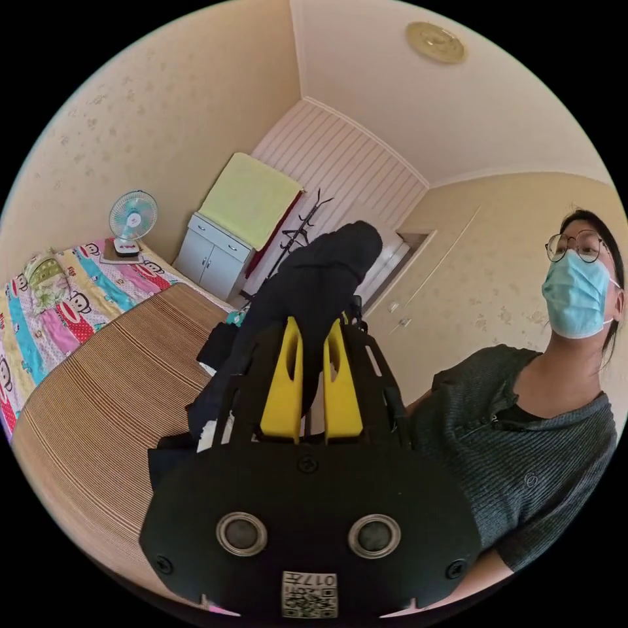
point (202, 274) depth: 176 cm
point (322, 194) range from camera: 186 cm
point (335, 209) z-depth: 192 cm
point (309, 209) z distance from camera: 191 cm
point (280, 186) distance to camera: 158 cm
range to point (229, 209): 157 cm
